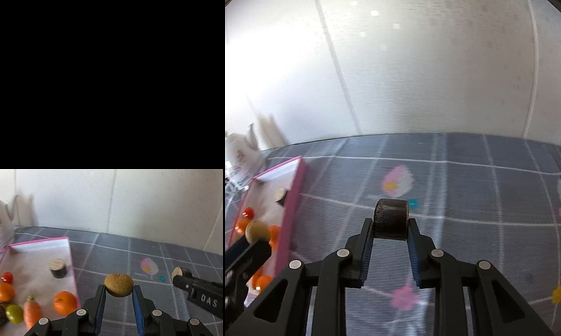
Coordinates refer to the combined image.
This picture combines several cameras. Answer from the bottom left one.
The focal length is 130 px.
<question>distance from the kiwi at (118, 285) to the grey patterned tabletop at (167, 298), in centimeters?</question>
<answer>17.9 cm</answer>
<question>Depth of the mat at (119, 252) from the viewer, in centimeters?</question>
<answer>35.2 cm</answer>
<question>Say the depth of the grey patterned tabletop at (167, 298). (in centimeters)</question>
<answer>24.5 cm</answer>
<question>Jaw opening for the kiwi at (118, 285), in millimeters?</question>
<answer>29 mm</answer>
